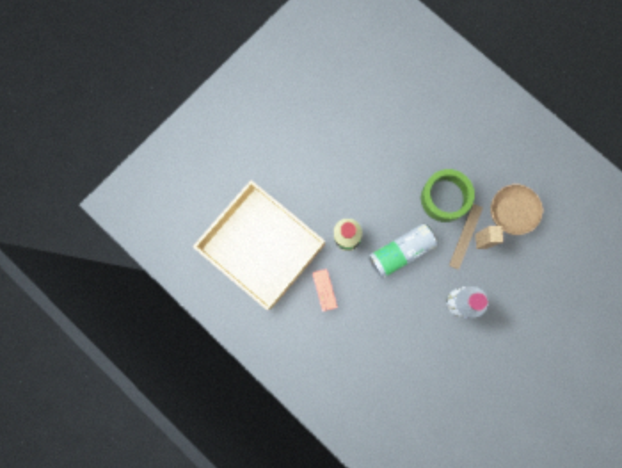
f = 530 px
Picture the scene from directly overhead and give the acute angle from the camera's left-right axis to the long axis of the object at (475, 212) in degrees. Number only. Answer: 66
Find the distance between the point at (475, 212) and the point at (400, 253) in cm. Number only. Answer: 18.9
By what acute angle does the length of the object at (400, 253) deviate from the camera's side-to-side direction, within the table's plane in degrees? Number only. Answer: 30
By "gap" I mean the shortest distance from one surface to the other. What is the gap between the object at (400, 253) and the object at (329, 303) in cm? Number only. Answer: 8.5
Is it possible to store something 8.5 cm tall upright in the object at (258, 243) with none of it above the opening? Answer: no
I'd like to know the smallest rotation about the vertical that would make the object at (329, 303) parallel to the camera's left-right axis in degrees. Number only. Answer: 75
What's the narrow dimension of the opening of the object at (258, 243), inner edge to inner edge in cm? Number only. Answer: 16.3
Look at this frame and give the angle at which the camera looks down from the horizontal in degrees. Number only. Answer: 81
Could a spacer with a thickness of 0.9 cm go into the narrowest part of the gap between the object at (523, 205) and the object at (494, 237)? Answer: yes
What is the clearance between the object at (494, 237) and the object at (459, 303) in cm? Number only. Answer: 8.7
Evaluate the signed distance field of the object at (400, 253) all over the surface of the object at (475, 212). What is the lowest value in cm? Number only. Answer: 4.2
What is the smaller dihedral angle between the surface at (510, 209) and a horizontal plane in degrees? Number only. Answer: 0
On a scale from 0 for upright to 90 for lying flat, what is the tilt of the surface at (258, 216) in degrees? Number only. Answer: 90
